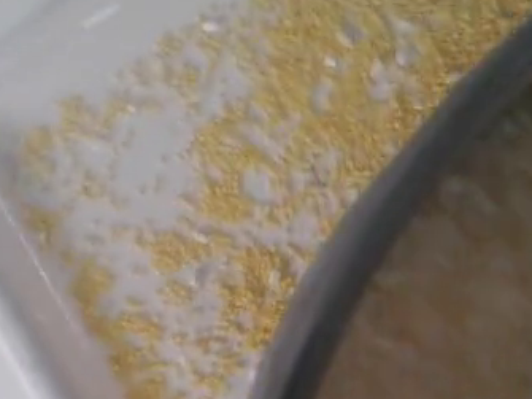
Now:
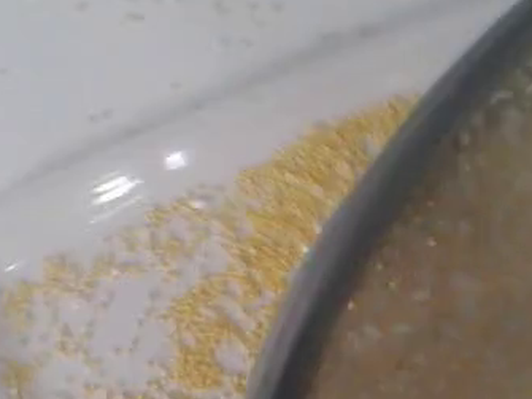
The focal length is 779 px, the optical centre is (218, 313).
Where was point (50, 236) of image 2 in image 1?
[61, 75]
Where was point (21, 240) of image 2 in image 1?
[32, 82]
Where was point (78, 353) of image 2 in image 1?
[103, 196]
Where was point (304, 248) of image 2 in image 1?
[328, 61]
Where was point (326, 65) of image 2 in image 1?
out of view
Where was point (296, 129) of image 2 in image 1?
out of view
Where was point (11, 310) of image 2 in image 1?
[31, 156]
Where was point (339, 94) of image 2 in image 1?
out of view
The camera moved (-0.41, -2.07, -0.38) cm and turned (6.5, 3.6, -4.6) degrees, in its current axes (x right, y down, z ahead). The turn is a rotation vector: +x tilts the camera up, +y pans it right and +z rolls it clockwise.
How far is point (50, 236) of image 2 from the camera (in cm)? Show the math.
In image 1: (61, 75)
Lens distortion: small
Corrected for the turn = (61, 75) rotated by (-6.5, -3.6, 4.6) degrees = (31, 153)
Parallax in y = 153 - 236 = -83 px
Pixels from centre = 153 - 313 = -160 px
Depth = (focal length * move down - pixels from centre * move ahead) / parallax = (779 * (-2.07) - (-160) * (-0.38)) / (-83) = (-1612.53 - 60.8) / (-83) = -1673.33 / (-83) = 20.2 cm
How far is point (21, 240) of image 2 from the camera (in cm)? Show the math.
In image 1: (32, 82)
Lens distortion: small
Corrected for the turn = (32, 82) rotated by (-6.5, -3.6, 4.6) degrees = (1, 157)
Parallax in y = 157 - 240 = -83 px
Pixels from centre = 157 - 313 = -156 px
Depth = (focal length * move down - pixels from centre * move ahead) / parallax = (779 * (-2.07) - (-156) * (-0.38)) / (-83) = (-1612.53 - 59.28) / (-83) = -1671.81 / (-83) = 20.1 cm
